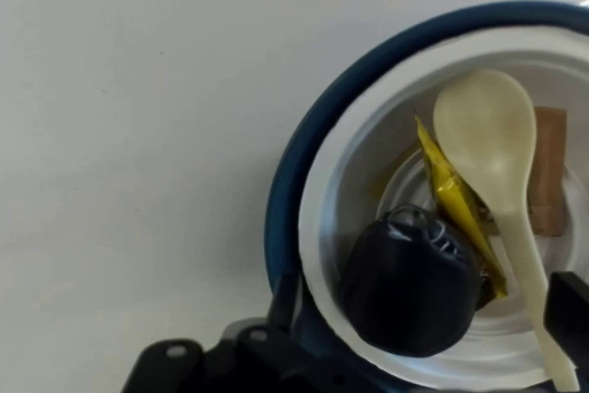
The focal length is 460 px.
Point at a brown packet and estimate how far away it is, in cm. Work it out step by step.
Position in the image: (546, 195)
Edges: (531, 171), (563, 171)
Size in pixels = 563 - 531 = 32 px
Actual size: about 1.2 cm
Distance = focal length * actual size / size in pixels = 460 * 1.2 / 32 = 17.2 cm
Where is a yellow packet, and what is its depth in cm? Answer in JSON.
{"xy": [453, 192], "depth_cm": 18.3}
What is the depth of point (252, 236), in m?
0.250
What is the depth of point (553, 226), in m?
0.199
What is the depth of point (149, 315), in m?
0.270
